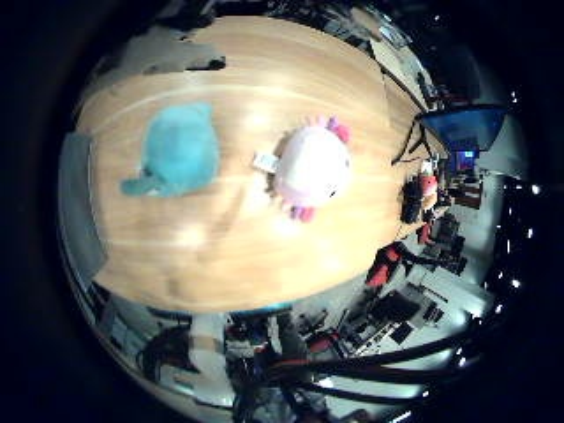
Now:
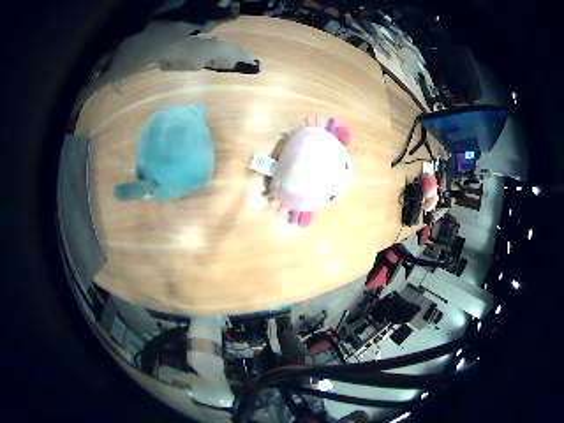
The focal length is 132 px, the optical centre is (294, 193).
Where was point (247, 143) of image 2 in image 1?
[250, 141]
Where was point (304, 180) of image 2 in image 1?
[305, 177]
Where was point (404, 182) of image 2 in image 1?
[403, 180]
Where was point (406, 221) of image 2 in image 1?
[406, 219]
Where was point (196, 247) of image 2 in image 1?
[198, 244]
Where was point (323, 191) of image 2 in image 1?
[324, 187]
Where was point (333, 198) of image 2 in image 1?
[334, 194]
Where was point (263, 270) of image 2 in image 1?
[265, 267]
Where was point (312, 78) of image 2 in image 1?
[313, 78]
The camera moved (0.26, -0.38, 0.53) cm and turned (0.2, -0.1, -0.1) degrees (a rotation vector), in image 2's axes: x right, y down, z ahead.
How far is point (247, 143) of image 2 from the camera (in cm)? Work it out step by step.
Match in image 1: (250, 141)
Lens distortion: small
Without the rotation = (250, 141) rotated by (-0.2, 0.1, 0.1) degrees = (250, 141)
Parallax in x = 250 - 247 = 3 px, too small to triangulate
Depth: about 20.0 cm
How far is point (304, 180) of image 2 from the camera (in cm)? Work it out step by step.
Match in image 1: (305, 177)
Lens distortion: small
Without the rotation = (305, 177) rotated by (-0.2, 0.1, 0.1) degrees = (305, 177)
Parallax in y = 177 - 180 = -3 px, too small to triangulate
Depth: about 15.6 cm
